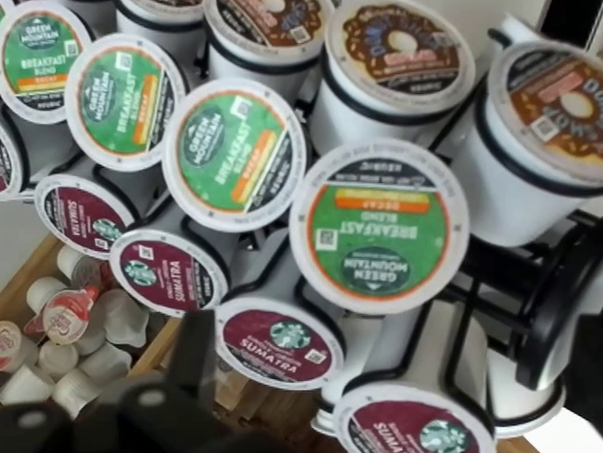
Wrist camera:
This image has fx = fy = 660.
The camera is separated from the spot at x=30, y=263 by 45 centimetres.
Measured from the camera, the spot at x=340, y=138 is 22 centimetres away.
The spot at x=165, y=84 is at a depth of 25 centimetres.
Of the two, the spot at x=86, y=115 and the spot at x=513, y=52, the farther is the spot at x=86, y=115.
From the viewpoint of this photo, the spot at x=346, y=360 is 23 centimetres away.
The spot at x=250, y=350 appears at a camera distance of 24 centimetres.
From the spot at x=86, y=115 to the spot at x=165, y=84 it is 3 centimetres.
